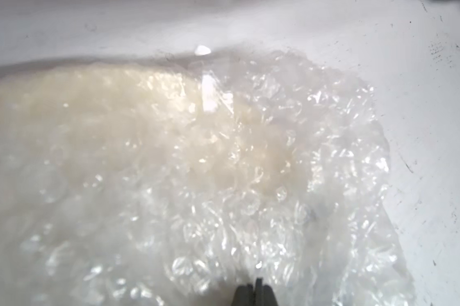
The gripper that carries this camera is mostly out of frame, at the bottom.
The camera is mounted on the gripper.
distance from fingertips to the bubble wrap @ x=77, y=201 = 0.064 m
